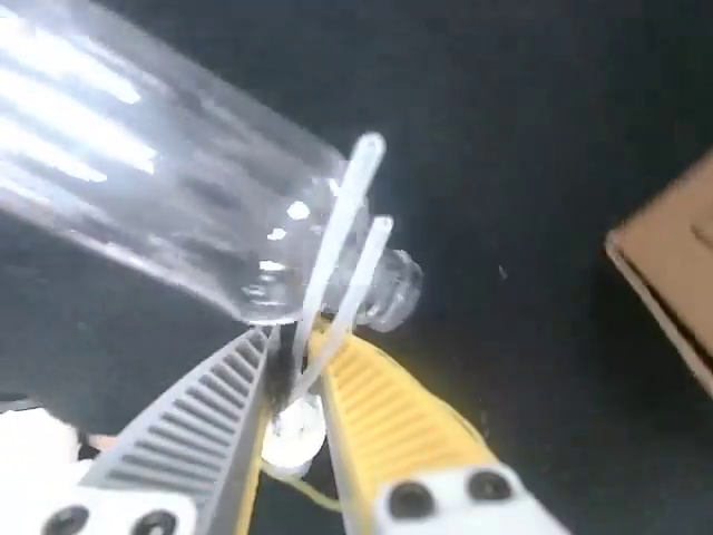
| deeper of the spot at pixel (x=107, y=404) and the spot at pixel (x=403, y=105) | the spot at pixel (x=107, y=404) |
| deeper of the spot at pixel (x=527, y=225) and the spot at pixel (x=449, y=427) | the spot at pixel (x=527, y=225) |
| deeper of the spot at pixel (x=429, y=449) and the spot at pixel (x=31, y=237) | the spot at pixel (x=31, y=237) |
